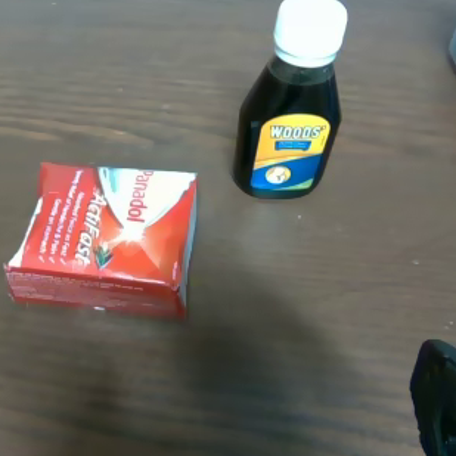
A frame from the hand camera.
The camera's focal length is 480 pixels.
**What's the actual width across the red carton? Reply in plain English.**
Side to side, the width of the red carton is about 78 mm.

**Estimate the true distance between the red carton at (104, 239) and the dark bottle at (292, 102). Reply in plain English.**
The actual distance between the red carton and the dark bottle is close to 111 mm.

